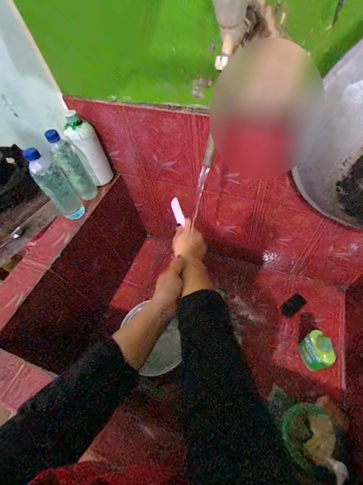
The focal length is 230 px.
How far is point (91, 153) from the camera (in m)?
0.69
